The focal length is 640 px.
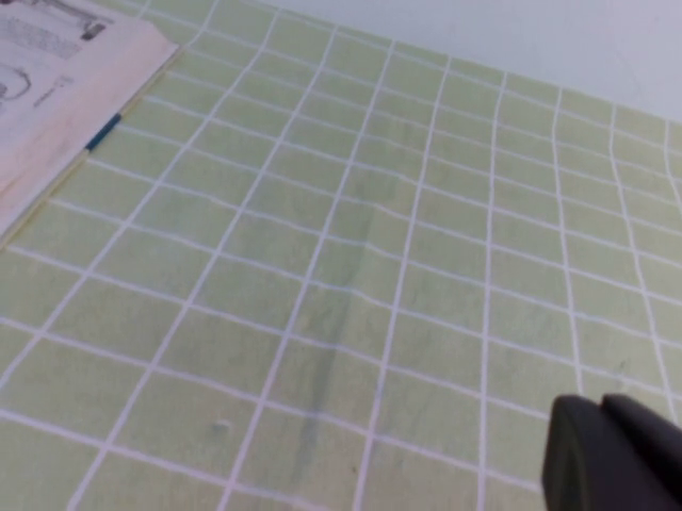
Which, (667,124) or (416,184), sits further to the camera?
(667,124)

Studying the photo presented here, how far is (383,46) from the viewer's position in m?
0.557

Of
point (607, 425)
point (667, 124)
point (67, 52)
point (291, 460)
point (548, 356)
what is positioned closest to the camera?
point (607, 425)

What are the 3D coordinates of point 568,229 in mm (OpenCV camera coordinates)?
(149, -27, 422)

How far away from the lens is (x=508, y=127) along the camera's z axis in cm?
50.7

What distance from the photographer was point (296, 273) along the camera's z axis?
33.2 cm

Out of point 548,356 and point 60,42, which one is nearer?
point 548,356

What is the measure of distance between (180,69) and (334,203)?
0.534 ft

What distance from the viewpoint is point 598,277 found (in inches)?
15.41

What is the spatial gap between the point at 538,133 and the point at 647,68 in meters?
0.120

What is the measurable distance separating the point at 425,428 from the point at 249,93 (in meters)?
0.279

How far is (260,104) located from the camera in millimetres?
446

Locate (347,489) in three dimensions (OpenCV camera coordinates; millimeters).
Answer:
(3, 85, 251)

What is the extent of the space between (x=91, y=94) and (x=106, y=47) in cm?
5.4

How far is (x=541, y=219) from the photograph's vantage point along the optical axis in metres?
0.423

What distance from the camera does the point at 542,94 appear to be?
551 mm

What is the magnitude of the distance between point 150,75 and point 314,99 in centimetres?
11.4

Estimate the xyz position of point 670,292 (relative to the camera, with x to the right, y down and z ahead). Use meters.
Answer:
(0.202, 0.013, 0.398)

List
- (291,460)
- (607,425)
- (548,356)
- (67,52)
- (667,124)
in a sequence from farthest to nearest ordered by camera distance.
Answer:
(667,124) → (67,52) → (548,356) → (291,460) → (607,425)

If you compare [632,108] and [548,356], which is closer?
[548,356]

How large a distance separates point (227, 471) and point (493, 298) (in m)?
0.178

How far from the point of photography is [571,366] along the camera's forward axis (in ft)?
1.079

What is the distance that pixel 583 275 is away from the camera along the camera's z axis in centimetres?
39.0
